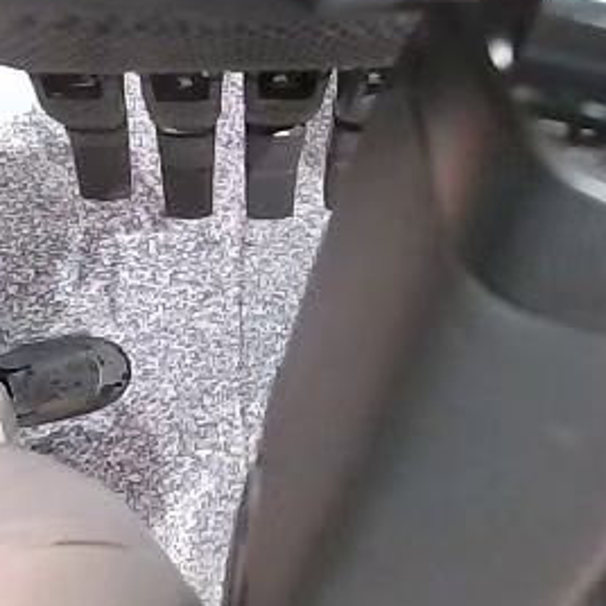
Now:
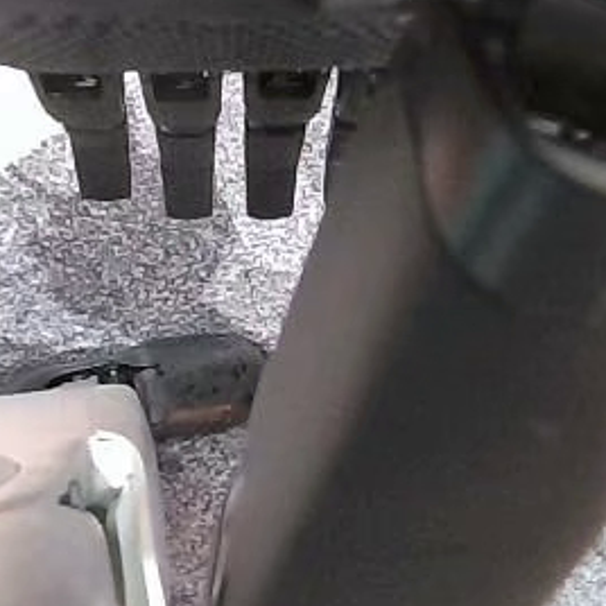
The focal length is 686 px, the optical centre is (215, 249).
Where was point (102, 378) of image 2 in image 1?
out of view
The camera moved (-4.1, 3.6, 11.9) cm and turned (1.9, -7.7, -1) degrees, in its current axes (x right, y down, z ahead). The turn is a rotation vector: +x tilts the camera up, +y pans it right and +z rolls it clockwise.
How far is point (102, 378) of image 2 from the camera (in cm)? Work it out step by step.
In image 1: out of view, so can't triangulate
Depth by eye ≈ 44.6 cm
